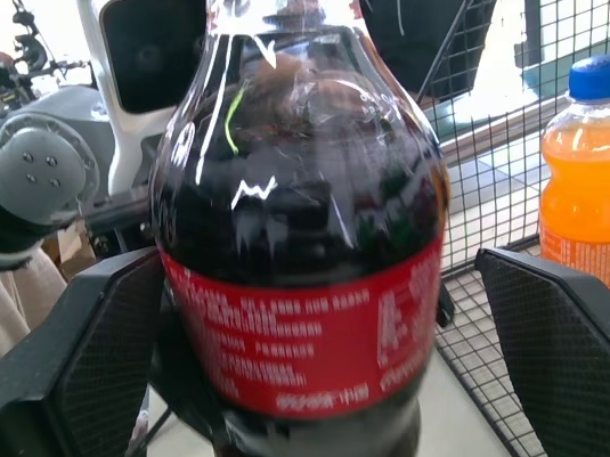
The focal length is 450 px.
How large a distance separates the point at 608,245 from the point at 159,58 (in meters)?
0.258

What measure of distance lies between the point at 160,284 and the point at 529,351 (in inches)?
2.67

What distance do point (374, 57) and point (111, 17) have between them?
3.12 inches

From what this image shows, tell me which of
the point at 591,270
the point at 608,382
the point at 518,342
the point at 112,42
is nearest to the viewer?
the point at 608,382

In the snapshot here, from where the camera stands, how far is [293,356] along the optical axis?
71 millimetres

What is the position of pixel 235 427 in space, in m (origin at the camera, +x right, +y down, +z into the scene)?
(-0.014, 0.040, 0.090)

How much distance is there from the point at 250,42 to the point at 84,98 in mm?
181

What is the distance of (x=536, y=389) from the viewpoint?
79 millimetres

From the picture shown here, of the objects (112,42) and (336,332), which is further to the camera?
(112,42)

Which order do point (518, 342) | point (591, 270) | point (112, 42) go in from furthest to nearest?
point (591, 270), point (112, 42), point (518, 342)

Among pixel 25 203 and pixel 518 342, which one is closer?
pixel 518 342

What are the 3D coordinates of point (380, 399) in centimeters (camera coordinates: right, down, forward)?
(1.3, 3.1, 8.1)

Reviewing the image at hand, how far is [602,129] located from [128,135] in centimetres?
23.3

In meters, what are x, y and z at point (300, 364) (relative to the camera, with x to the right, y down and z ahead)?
(-0.001, 0.022, 0.072)

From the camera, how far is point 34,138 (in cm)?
21.0

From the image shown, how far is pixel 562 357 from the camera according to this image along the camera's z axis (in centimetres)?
7.2

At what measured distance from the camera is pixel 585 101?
0.240 metres

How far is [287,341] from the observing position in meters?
0.070

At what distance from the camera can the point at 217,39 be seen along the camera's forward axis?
0.249 feet

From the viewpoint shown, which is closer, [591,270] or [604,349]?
[604,349]

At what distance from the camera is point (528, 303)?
3.20 inches

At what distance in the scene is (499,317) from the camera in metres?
0.091

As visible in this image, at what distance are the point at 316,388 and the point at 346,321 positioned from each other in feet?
0.045
